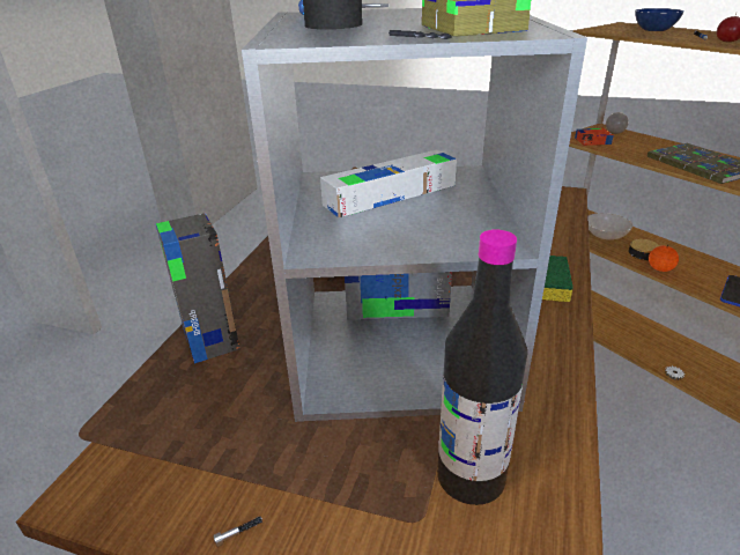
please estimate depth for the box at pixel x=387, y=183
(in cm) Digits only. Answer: 67.0
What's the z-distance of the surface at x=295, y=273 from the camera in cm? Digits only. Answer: 55.9
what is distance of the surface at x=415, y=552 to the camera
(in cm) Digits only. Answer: 52.8
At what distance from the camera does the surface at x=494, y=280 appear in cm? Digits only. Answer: 44.7
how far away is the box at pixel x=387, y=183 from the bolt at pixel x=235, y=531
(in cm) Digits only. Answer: 42.7
